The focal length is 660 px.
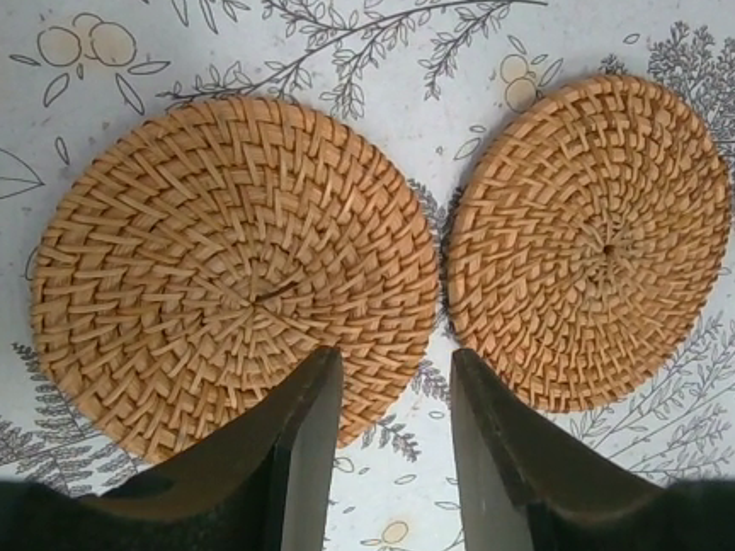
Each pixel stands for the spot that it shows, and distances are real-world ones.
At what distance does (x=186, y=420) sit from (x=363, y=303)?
0.053m

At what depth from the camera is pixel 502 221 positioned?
186mm

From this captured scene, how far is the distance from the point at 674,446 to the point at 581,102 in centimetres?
14.3

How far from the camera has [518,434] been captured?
92 millimetres

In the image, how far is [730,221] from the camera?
225mm

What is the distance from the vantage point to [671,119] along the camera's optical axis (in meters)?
0.197

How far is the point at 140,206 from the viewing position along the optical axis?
0.151 meters

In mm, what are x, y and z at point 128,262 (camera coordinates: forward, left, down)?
(154, 54, -3)

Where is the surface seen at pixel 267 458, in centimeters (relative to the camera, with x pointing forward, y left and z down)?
(8.5, 1.3, 2.3)

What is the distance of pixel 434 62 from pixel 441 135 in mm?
19

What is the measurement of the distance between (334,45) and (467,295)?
0.252ft

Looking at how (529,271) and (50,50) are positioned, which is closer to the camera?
(50,50)

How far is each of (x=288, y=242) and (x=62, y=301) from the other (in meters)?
0.053

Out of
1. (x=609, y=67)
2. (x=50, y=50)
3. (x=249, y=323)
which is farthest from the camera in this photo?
(x=609, y=67)

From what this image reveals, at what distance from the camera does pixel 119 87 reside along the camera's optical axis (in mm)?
148

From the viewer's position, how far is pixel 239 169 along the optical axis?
156mm

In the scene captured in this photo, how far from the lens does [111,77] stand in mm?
147

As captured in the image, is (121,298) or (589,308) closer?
(121,298)

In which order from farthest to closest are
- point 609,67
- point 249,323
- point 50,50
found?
point 609,67 → point 249,323 → point 50,50

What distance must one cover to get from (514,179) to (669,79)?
65 millimetres

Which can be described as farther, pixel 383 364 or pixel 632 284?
pixel 632 284

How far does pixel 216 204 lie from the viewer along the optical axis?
15.7 cm

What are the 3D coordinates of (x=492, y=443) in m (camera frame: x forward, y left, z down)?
(0.089, -0.017, 0.023)
